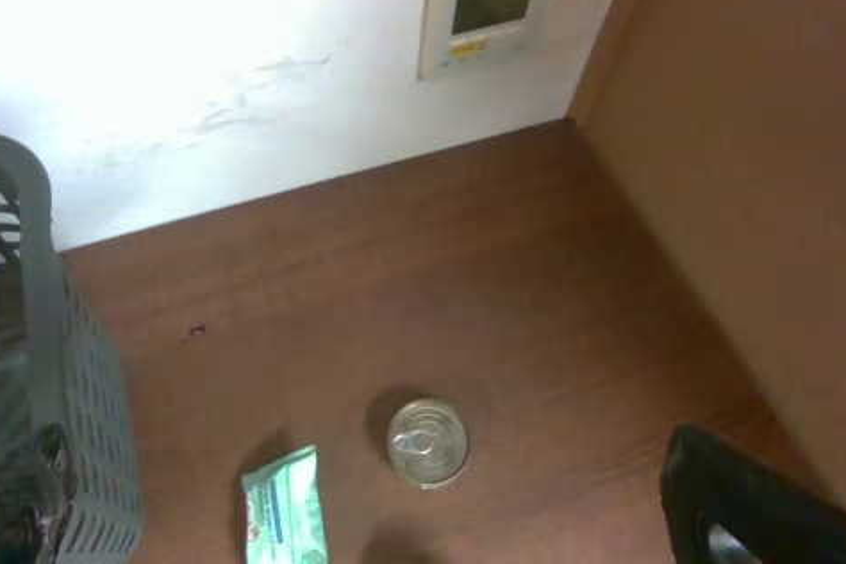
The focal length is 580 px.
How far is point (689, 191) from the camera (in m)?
0.609
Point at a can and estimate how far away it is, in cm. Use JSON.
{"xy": [431, 447], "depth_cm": 52.1}
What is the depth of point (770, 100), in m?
0.490
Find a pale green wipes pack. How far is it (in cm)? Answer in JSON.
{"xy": [282, 504], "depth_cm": 48.5}
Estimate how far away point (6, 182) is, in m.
0.372
